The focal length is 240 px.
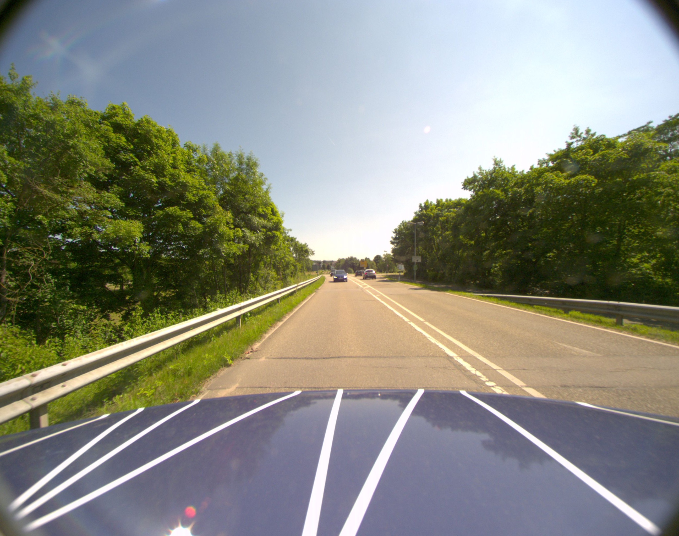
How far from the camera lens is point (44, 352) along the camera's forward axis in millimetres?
4951

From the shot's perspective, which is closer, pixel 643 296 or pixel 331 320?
pixel 331 320

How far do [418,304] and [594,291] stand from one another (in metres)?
9.53

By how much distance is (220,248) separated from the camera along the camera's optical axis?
426 inches

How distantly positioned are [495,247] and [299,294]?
54.3 ft

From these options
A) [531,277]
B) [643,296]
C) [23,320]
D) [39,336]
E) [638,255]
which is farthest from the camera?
[531,277]

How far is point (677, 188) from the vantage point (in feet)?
26.6

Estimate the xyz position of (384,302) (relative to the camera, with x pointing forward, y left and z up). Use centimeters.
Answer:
(1079, -199, -145)

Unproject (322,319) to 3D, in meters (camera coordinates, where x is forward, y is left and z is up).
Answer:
(8.04, 0.63, -1.64)

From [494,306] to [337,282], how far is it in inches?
852

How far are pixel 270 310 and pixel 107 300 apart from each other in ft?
28.8

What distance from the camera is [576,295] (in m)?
13.1

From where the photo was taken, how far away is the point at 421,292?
14412mm

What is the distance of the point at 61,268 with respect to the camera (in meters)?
8.48

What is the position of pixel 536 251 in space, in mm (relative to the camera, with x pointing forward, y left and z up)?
(15035, -12354, 1221)

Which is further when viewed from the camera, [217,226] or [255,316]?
[217,226]

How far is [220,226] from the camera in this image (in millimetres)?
10856

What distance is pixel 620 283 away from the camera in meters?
10.8

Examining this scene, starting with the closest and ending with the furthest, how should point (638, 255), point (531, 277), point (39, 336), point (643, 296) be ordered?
point (39, 336), point (643, 296), point (638, 255), point (531, 277)

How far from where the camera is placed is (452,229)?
874 inches

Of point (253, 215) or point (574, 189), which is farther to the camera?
point (253, 215)

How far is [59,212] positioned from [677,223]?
62.6 ft

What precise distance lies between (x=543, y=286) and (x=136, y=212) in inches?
887
